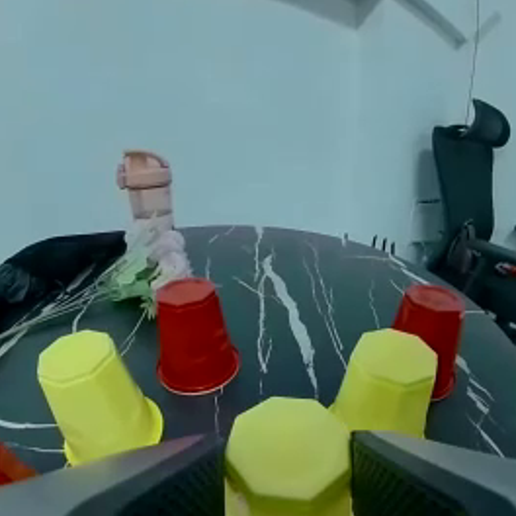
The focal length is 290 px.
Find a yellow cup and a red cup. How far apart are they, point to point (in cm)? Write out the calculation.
Yellow cup: pixel (102, 413), depth ≈ 14.8 cm
Red cup: pixel (196, 350), depth ≈ 21.9 cm
Gap in the image plane ≈ 4.6 cm
Depth gap = 21.9 − 14.8 = 7.1 cm
Distance = √(gap in the image plane² + depth gap²) = √(4.6² + 7.1²) = 8.5 cm
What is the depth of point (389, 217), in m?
1.156
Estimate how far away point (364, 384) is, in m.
0.148
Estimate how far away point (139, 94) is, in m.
0.531
